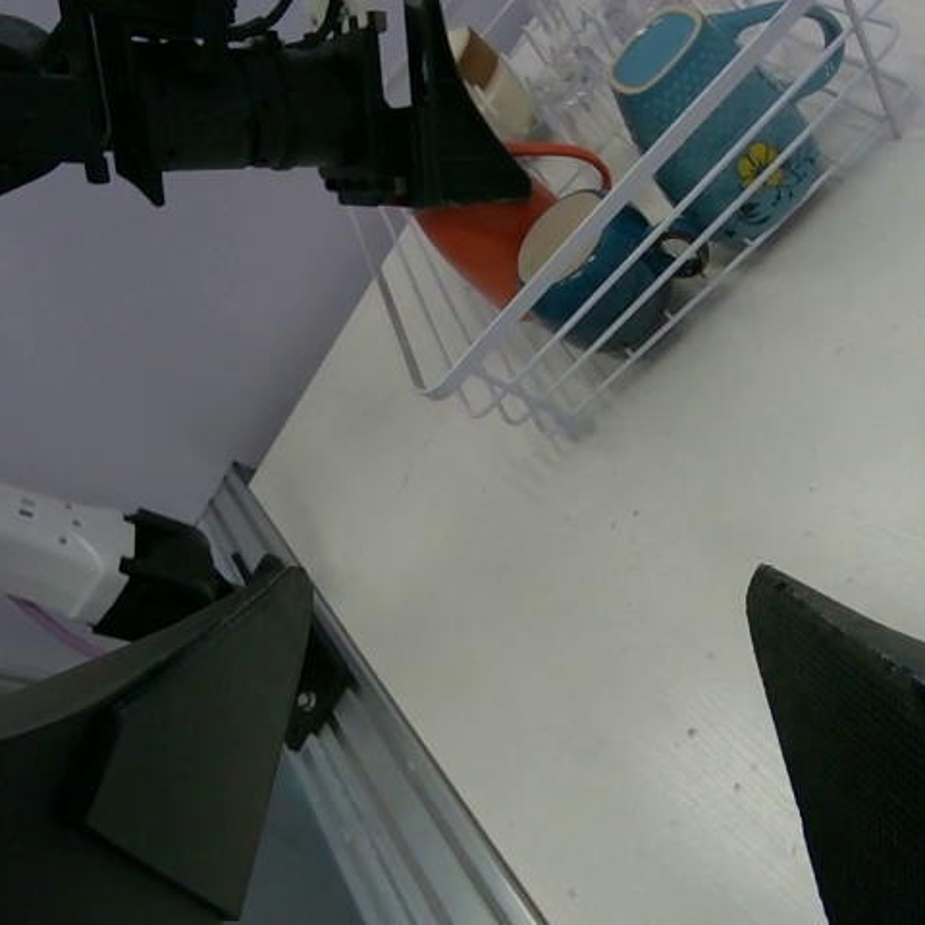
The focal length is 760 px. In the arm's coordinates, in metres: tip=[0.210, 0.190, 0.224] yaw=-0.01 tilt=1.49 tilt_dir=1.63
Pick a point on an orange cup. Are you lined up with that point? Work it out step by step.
Orange cup: at (480, 239)
Where the gripper would land if lowered vertically: (909, 755)
Gap right in the picture: about -0.135 m
Gap up in the picture: about 0.305 m
Picture right, in the arm's axes = (cos(yaw), sin(yaw)) = (cos(-0.01), sin(-0.01)) = (1.000, -0.010)
Picture up, in the arm's axes = (-sin(yaw), cos(yaw)) = (0.010, 1.000)
Move = gap right * picture right + gap up * picture up = -0.135 * (1.000, -0.010) + 0.305 * (0.010, 1.000) = (-0.132, 0.306) m
Target = tip + move = (0.210, 0.190) + (-0.132, 0.306) = (0.078, 0.496) m
Distance to move = sqrt((-0.132)^2 + 0.306^2) = 0.333 m
Lined up (within 0.02 m)? 0.333 >= 0.02, so no
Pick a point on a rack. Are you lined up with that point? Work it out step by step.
Rack: at (471, 351)
Where the gripper would land if lowered vertically: (909, 755)
Gap right in the picture: about -0.120 m
Gap up in the picture: about 0.193 m
Picture right, in the arm's axes = (cos(yaw), sin(yaw)) = (cos(-0.01), sin(-0.01)) = (1.000, -0.010)
Picture up, in the arm's axes = (-sin(yaw), cos(yaw)) = (0.010, 1.000)
Move = gap right * picture right + gap up * picture up = -0.120 * (1.000, -0.010) + 0.193 * (0.010, 1.000) = (-0.118, 0.194) m
Target = tip + move = (0.210, 0.190) + (-0.118, 0.194) = (0.092, 0.384) m
Distance to move = sqrt((-0.118)^2 + 0.194^2) = 0.227 m
Lined up (within 0.02 m)? 0.227 >= 0.02, so no
